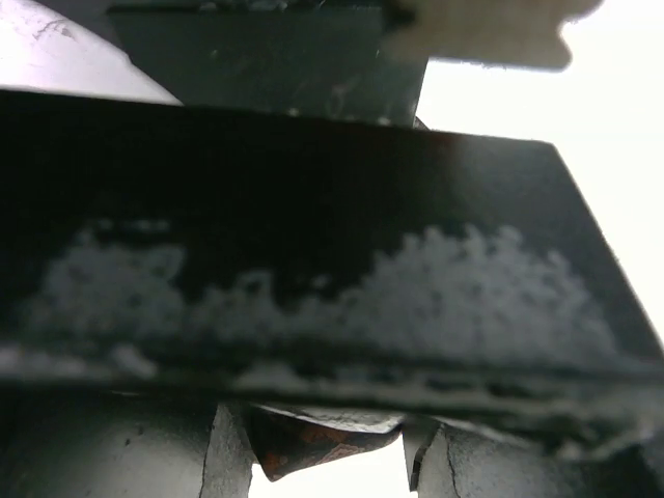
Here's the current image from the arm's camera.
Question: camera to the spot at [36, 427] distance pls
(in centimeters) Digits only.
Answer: 3.5

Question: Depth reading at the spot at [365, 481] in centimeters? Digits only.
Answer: 19.0

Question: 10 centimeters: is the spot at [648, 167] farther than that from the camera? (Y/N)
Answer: Y

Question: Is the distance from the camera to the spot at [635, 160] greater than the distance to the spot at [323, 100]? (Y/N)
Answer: Y

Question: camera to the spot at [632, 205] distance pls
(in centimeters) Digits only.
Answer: 15.9

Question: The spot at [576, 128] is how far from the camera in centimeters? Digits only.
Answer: 14.7

